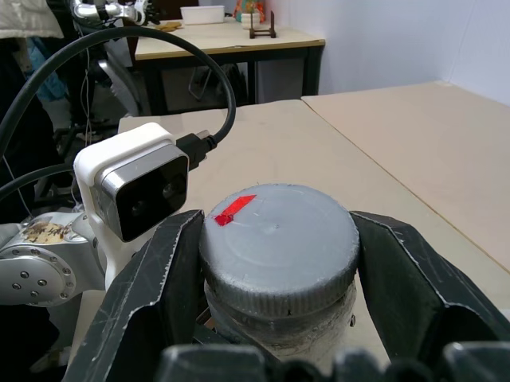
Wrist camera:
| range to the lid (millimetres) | 89 |
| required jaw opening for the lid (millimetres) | 44 |
